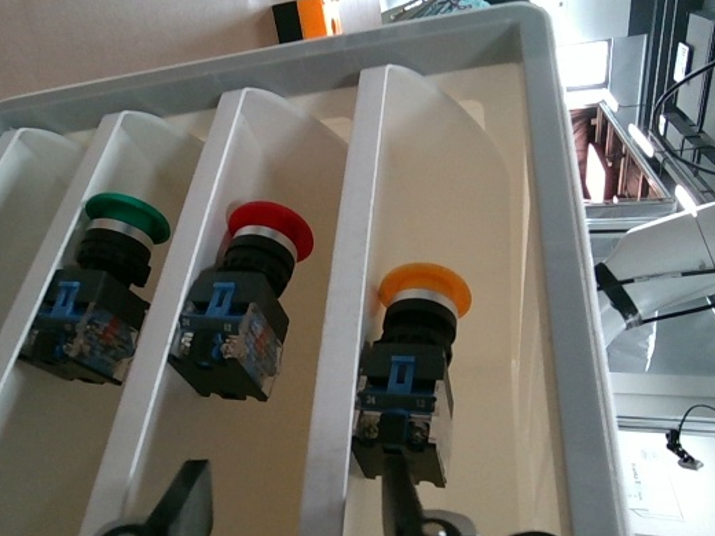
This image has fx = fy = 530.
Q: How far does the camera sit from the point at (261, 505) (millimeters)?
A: Somewhere near 199 mm.
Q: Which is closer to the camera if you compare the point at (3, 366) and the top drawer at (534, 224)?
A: I'd say the top drawer at (534, 224).
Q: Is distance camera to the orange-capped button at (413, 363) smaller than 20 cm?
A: yes
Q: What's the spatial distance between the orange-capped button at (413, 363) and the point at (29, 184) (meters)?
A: Close to 0.227 m.
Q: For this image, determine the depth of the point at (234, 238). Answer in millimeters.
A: It's roughly 213 mm from the lens.
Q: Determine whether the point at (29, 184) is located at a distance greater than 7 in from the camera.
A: yes
